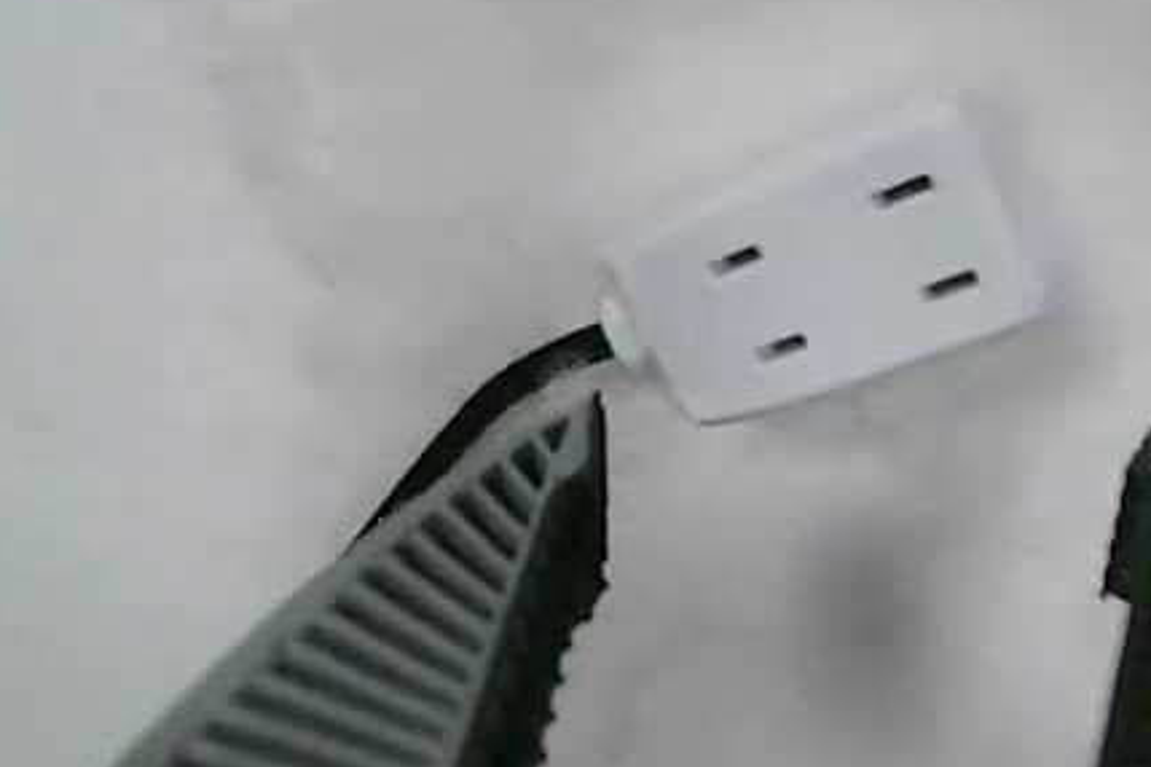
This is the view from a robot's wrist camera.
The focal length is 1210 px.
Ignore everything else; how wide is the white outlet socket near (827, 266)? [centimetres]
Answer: approximately 2.7 cm
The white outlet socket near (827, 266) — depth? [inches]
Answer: approximately 5.5 in
